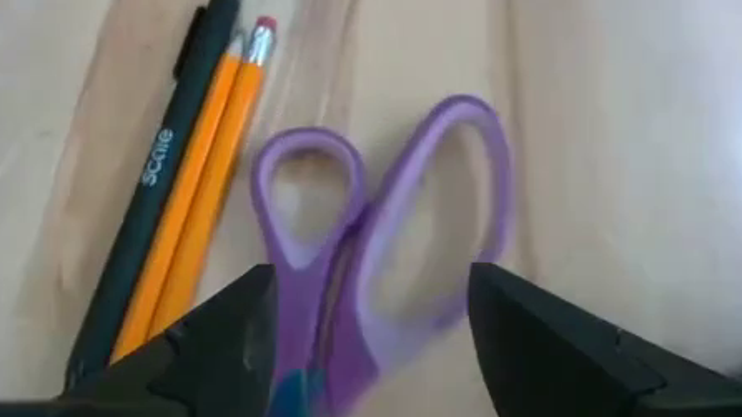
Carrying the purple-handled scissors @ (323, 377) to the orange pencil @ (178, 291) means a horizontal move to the left in the frame.
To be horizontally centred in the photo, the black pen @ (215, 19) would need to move right.
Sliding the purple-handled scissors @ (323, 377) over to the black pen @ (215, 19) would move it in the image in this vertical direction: up.
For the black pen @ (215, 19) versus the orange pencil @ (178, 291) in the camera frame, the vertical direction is up.
